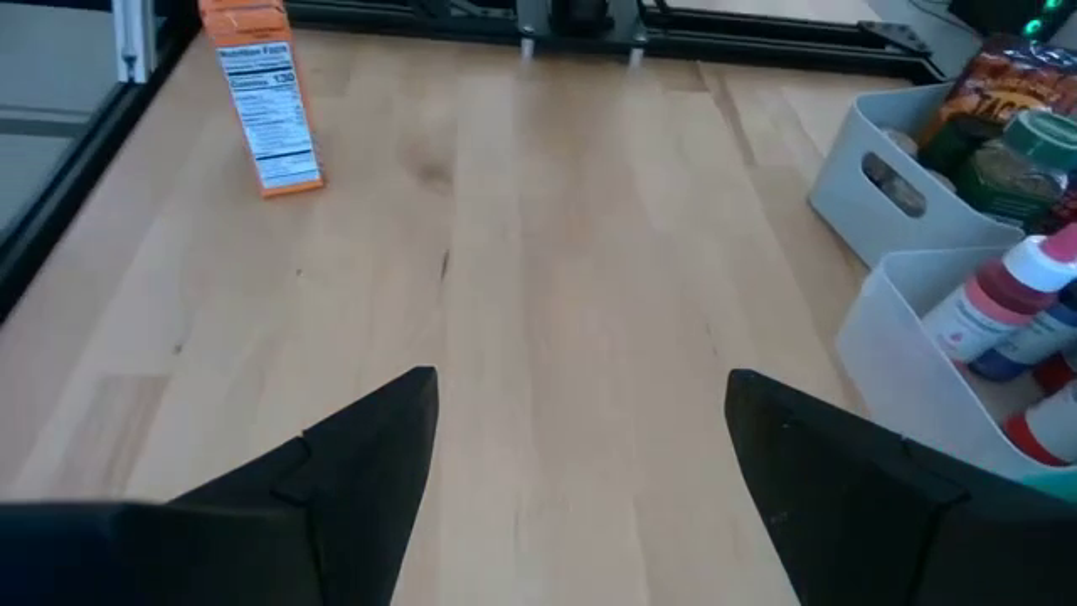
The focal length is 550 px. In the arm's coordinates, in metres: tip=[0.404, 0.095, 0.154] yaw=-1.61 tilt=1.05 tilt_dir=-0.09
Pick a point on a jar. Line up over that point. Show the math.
Jar: pixel (1012, 179)
Spot straight below the gripper: (525, 586)
Gap right in the image ≈ 0.293 m
Gap up in the image ≈ 0.215 m
Image right, in the arm's axes = (cos(yaw), sin(yaw)) = (cos(-1.61), sin(-1.61)) = (-0.039, -0.999)
Image up, in the arm's axes = (-sin(yaw), cos(yaw)) = (0.999, -0.039)
Move = gap right × image right + gap up × image up = 0.293 × (-0.039, -0.999) + 0.215 × (0.999, -0.039) = (0.203, -0.301) m
New position = tip + move = (0.404, 0.095) + (0.203, -0.301) = (0.607, -0.206) m
Distance to move = √(0.203² + (-0.301)²) = 0.363 m
Lined up already (within 0.02 m)? 0.363 ≥ 0.02, so no
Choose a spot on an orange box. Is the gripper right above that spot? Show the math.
Orange box: pixel (248, 27)
Spot straight below the gripper: (525, 586)
Gap right in the image ≈ -0.157 m
Gap up in the image ≈ 0.236 m
Image right, in the arm's axes = (cos(yaw), sin(yaw)) = (cos(-1.61), sin(-1.61)) = (-0.039, -0.999)
Image up, in the arm's axes = (-sin(yaw), cos(yaw)) = (0.999, -0.039)
Move = gap right × image right + gap up × image up = -0.157 × (-0.039, -0.999) + 0.236 × (0.999, -0.039) = (0.242, 0.148) m
New position = tip + move = (0.404, 0.095) + (0.242, 0.148) = (0.646, 0.243) m
Distance to move = √(0.242² + 0.148²) = 0.284 m
Lined up (within 0.02 m)? 0.284 ≥ 0.02, so no
